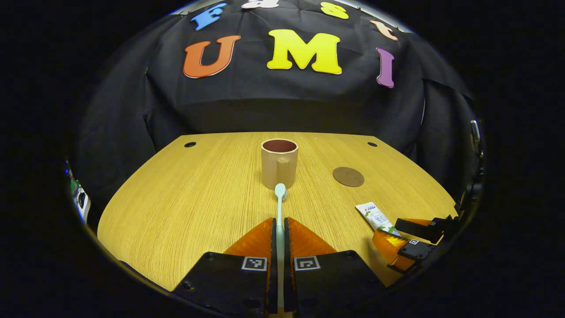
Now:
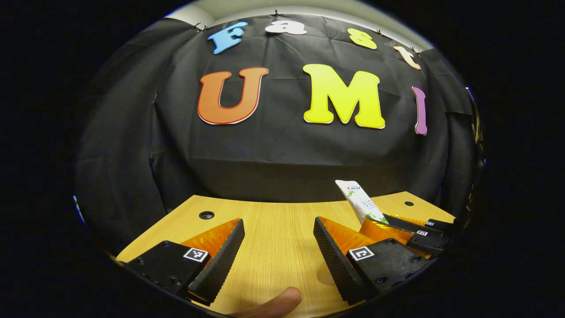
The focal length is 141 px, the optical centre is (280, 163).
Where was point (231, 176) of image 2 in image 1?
[210, 114]
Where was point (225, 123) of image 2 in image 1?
[205, 76]
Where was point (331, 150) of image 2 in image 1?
[289, 89]
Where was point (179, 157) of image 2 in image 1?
[170, 107]
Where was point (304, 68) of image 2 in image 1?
[270, 32]
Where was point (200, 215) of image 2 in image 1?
[185, 145]
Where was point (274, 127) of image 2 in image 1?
[242, 74]
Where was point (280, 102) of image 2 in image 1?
[248, 56]
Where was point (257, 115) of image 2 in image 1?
[230, 67]
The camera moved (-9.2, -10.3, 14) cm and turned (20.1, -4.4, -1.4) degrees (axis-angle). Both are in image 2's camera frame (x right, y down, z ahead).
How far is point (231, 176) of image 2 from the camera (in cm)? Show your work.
In image 1: (210, 114)
Lens distortion: too large to triangulate
Depth ≈ 47.8 cm
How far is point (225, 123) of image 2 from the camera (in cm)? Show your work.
In image 1: (205, 76)
Lens distortion: too large to triangulate
Depth ≈ 45.9 cm
